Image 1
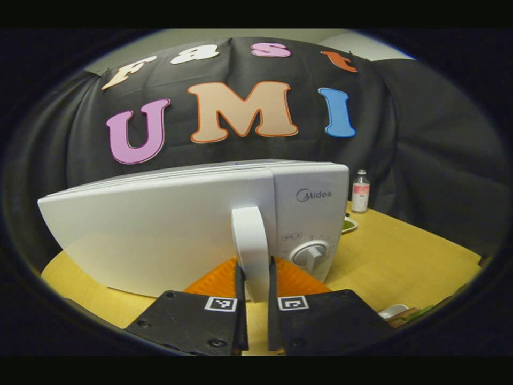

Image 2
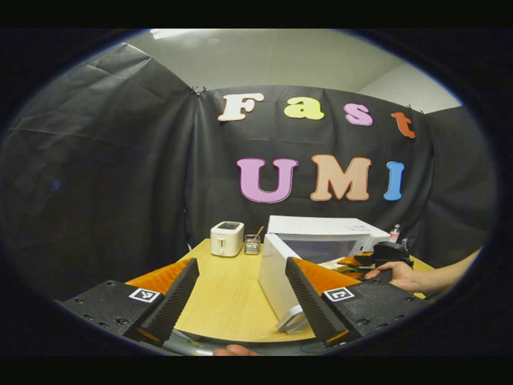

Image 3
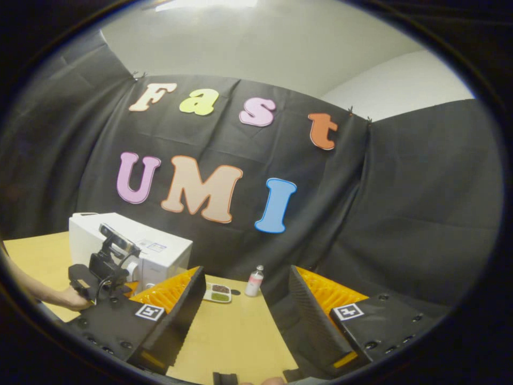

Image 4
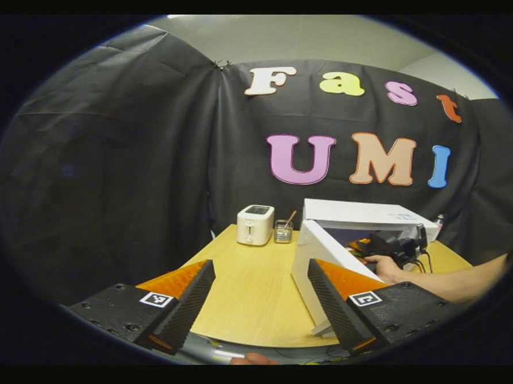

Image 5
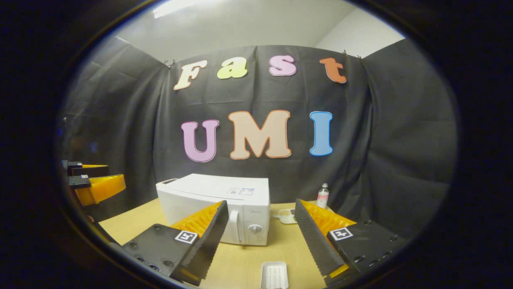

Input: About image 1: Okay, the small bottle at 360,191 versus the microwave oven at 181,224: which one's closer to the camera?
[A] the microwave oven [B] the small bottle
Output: A
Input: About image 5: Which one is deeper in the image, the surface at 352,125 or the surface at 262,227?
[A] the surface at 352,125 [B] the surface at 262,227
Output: A
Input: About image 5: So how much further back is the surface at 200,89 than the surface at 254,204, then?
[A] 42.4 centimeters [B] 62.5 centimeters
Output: A
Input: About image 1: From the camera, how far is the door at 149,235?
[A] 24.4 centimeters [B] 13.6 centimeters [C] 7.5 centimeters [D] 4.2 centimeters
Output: B
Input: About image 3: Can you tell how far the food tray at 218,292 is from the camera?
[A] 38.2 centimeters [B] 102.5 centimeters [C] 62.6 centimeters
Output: C
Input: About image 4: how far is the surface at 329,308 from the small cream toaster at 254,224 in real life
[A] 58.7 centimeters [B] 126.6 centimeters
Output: A
